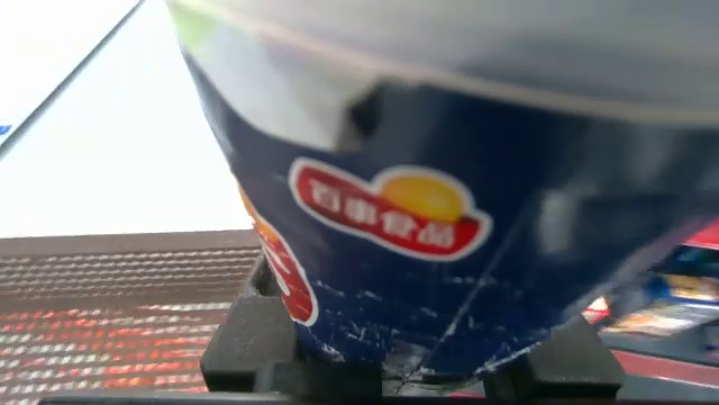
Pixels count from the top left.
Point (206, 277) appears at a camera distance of 34.4 cm.
